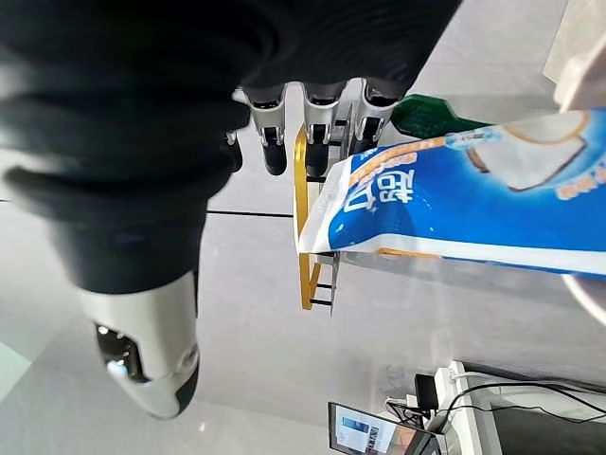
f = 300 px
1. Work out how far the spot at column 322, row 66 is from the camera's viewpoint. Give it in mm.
91
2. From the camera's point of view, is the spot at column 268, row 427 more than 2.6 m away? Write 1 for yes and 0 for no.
0
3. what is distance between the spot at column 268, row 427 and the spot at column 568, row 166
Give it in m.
1.372
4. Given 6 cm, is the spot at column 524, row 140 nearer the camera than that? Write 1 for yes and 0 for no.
0
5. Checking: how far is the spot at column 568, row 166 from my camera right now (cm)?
9.4
